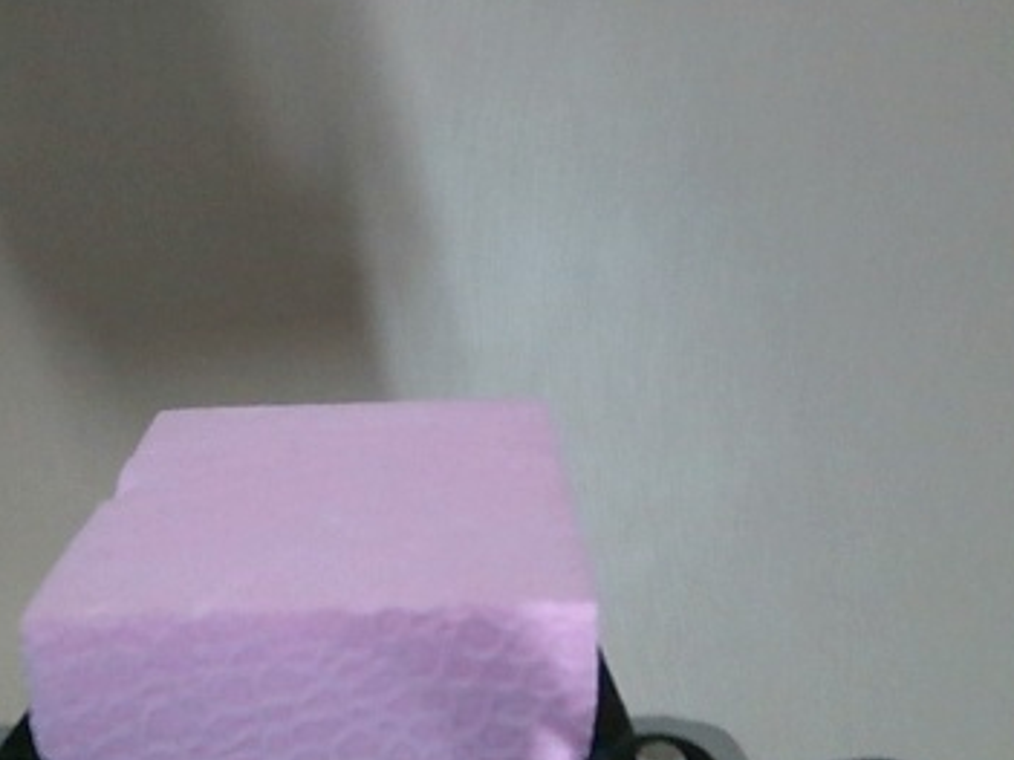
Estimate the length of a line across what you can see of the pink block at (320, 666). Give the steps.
True size ~ 5.9 cm
Opposite edges: (27, 666), (593, 666)
Size in pixels = 593 - 27 = 566 px
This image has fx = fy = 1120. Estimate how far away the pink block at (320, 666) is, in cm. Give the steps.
Depth = focal length * true size / size in pixels = 1120 * 5.9 / 566 = 11.7 cm
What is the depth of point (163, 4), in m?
0.249
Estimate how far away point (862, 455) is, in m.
0.282
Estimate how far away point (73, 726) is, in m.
0.115
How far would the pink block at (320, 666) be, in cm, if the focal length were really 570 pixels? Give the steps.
Depth = focal length * true size / size in pixels = 570 * 5.9 / 566 = 5.9 cm
